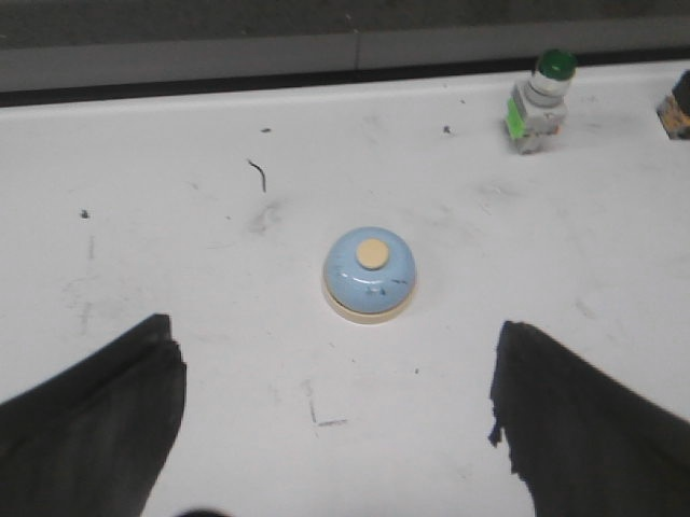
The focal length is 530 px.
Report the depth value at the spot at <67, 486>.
about 7.1 cm
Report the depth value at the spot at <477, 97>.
about 45.3 cm
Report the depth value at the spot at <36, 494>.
about 6.6 cm
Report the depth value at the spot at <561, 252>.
about 37.8 cm
